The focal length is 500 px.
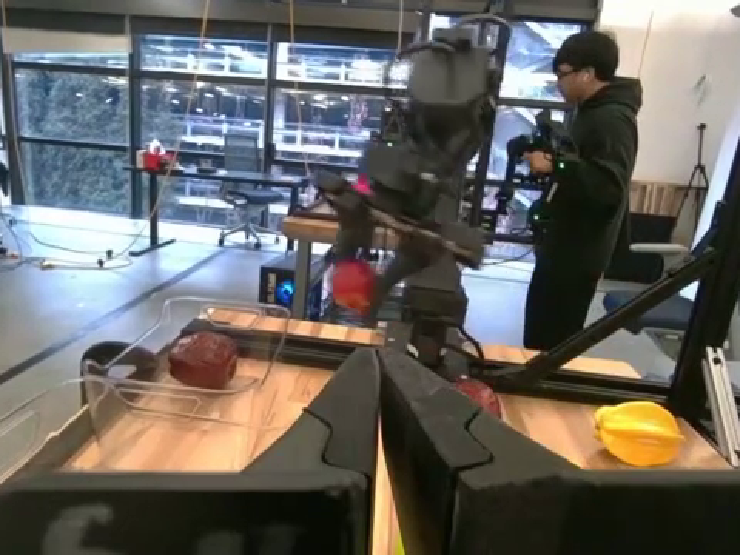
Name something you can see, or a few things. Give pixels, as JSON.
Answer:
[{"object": "person", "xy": [588, 185]}]

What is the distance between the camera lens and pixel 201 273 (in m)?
3.819

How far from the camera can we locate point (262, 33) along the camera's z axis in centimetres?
435.2

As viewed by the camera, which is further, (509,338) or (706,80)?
(706,80)

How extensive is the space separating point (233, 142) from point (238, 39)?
0.896 metres

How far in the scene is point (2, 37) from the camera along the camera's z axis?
14.856 ft

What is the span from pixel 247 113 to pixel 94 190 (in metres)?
1.760

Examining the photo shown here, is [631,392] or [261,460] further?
[631,392]

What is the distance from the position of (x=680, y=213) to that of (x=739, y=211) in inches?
157.05

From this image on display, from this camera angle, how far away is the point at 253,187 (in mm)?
4509

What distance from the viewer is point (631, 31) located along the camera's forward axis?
154.15 inches

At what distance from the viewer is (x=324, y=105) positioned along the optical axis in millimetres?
4449

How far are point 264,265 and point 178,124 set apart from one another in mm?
2709

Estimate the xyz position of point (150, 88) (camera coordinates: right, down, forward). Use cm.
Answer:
(-206.1, -177.0, 454.0)

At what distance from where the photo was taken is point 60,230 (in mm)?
4517

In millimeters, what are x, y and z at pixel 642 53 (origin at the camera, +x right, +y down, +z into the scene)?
(2059, -1705, 3926)

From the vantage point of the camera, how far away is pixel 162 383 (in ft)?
2.078

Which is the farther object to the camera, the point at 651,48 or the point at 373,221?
the point at 651,48
